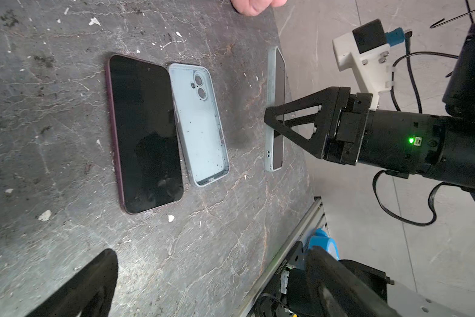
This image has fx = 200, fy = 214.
If the arm jogs its gripper a bit to the right in the camera image, does that move it toward or away from the phone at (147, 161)? -> away from
Turn this photo upside down. Is the gripper then to the left or right of the phone? -> left
